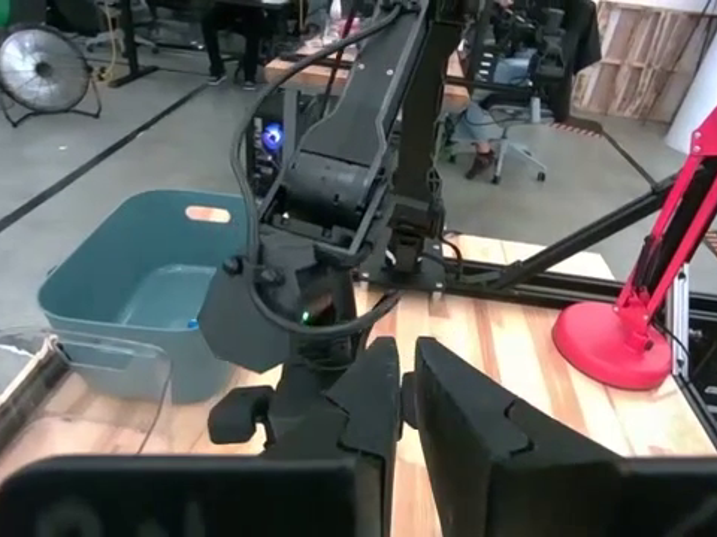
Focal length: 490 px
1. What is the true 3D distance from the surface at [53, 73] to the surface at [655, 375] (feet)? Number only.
12.4
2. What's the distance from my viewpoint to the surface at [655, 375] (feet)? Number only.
1.9
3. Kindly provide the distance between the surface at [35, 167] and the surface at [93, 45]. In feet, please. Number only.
7.6
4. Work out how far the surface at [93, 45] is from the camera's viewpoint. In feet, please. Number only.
14.4
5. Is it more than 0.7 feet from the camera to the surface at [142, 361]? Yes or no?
Yes
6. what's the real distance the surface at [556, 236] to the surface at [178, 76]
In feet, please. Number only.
11.7
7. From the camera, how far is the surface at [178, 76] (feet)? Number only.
14.3
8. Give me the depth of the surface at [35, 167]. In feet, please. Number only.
8.9
